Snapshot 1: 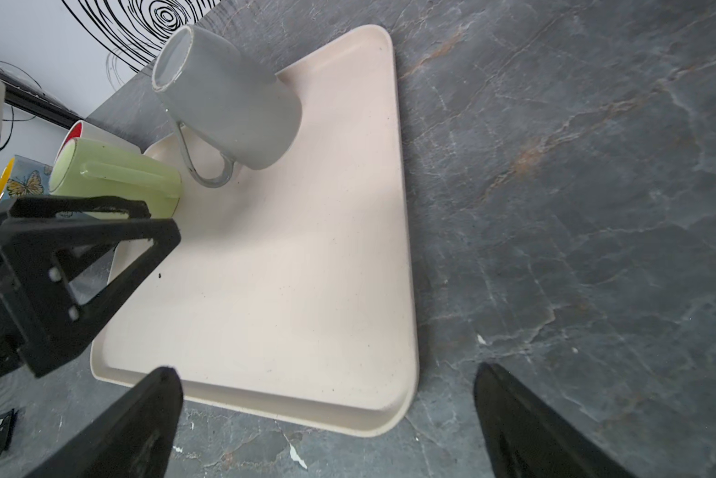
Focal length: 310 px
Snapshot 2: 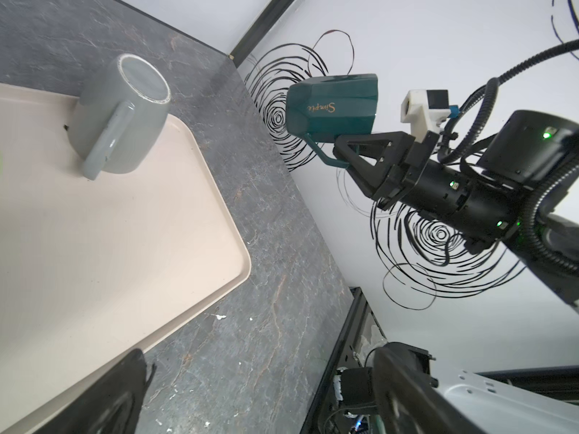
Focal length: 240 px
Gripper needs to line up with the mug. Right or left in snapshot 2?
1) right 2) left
2

